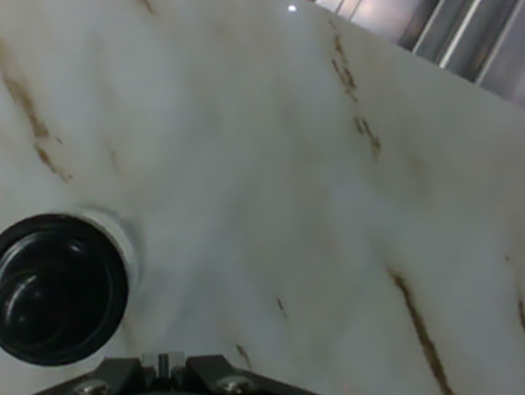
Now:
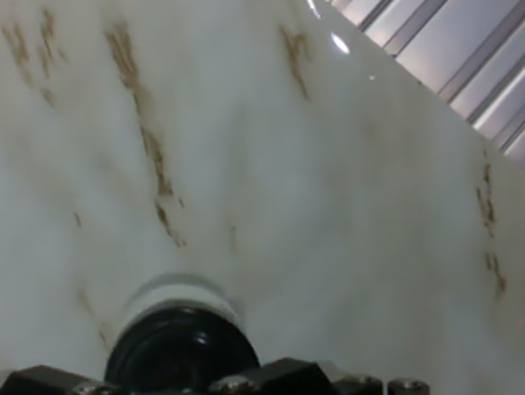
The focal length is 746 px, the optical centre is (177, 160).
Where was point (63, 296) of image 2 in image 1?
out of view
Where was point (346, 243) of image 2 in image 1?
[221, 140]
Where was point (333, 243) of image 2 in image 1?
[209, 143]
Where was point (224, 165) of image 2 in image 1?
[89, 94]
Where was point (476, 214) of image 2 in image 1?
[337, 84]
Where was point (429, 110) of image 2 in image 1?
out of view
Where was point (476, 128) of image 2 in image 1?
[318, 3]
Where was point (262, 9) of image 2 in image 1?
out of view
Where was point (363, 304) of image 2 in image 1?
[250, 194]
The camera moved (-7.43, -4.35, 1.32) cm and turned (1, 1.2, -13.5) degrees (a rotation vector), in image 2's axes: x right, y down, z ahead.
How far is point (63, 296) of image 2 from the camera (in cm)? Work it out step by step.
Match in image 1: out of view, so can't triangulate
Estimated depth ≈ 40.2 cm
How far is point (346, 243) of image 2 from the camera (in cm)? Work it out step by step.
Match in image 1: (221, 140)
Lens distortion: small
With the camera's turn undone = (221, 140) rotated by (-1, -1.2, 13.5) degrees = (207, 162)
Shift in x = 207 − 346 = -139 px
Pixels from centre = 207 − 177 = 30 px
Depth = (focal length × move right − pixels from centre × move ahead) ÷ shift = (746 × (-7.43) − 30 × 1.32) ÷ (-139) = (-5542.78 − 39.6) ÷ (-139) = -5582.38 ÷ (-139) = 40.2 cm
